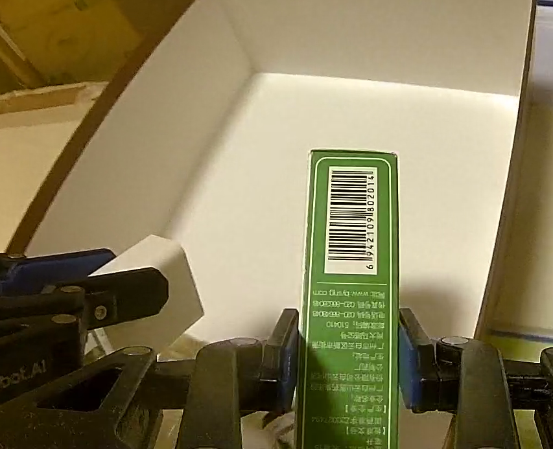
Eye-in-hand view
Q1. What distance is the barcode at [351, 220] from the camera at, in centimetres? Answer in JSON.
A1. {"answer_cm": 13.8}

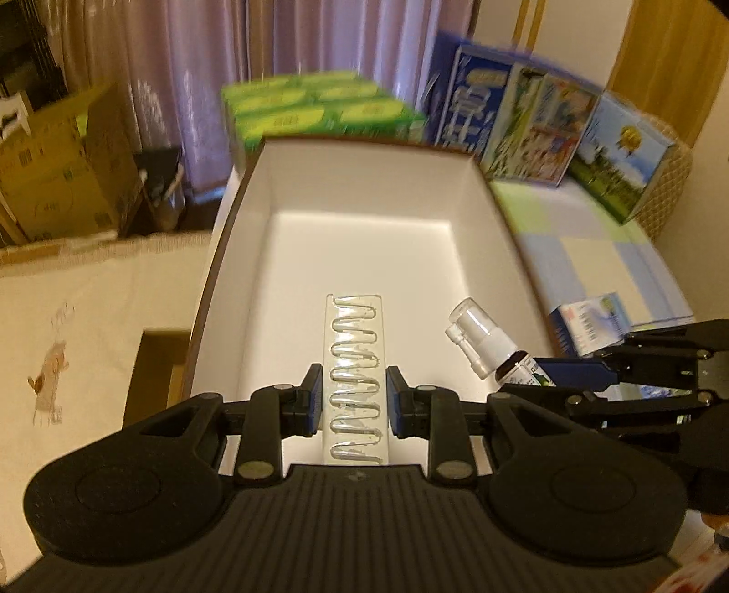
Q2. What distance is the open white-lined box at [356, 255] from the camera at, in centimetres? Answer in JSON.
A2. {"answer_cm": 39.7}

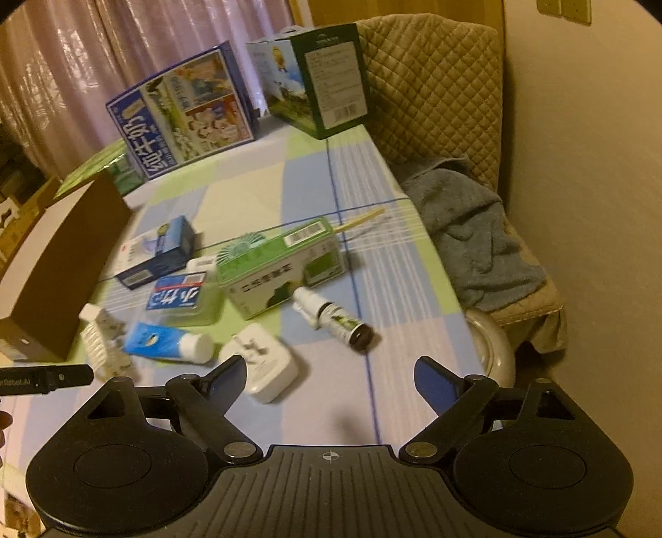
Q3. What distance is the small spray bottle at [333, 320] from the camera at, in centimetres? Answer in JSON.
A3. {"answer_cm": 26.0}

